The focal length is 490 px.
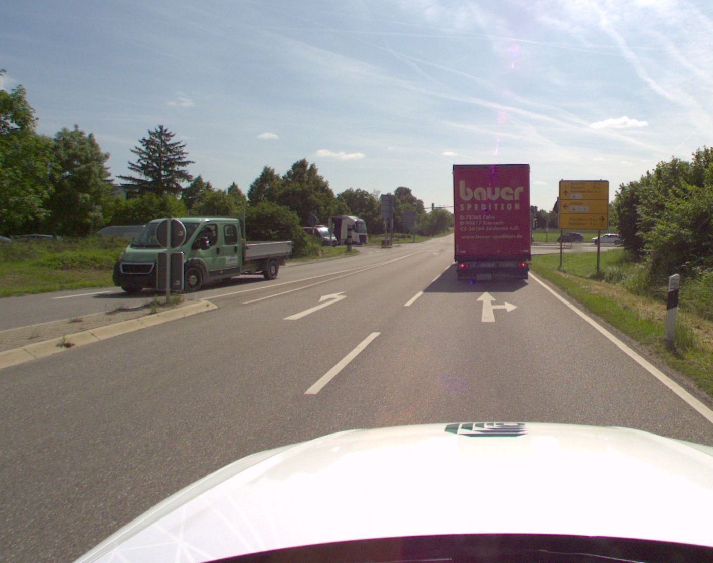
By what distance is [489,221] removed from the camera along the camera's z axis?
15.5 m

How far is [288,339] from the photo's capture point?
310 inches

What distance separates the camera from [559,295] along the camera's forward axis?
11.8 metres

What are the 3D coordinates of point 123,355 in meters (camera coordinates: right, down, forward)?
(-2.74, 0.87, 7.17)

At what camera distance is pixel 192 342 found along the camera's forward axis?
785 cm

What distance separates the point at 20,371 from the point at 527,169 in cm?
1314

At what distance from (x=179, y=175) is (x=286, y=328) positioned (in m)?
77.7

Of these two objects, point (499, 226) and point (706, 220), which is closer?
point (706, 220)

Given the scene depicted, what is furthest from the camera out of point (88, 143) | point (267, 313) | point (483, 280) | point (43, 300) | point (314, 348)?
point (88, 143)

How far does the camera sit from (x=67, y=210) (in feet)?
117

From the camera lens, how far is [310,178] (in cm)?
5690

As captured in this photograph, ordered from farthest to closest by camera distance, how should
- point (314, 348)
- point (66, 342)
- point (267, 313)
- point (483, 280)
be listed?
1. point (483, 280)
2. point (267, 313)
3. point (66, 342)
4. point (314, 348)

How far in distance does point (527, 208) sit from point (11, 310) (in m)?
12.9

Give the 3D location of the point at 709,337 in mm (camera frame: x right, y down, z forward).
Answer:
(6180, 1024, 7540)

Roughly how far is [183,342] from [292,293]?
628 cm

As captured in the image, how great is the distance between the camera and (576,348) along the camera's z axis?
632cm

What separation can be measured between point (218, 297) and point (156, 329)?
16.6 ft

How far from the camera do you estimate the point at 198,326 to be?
9.16 meters

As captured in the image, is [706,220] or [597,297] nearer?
[597,297]

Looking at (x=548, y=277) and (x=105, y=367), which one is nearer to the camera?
(x=105, y=367)

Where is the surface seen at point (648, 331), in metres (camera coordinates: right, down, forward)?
(4.40, 0.78, 6.69)

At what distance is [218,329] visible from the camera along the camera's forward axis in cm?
903

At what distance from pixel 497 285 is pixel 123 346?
1040 cm
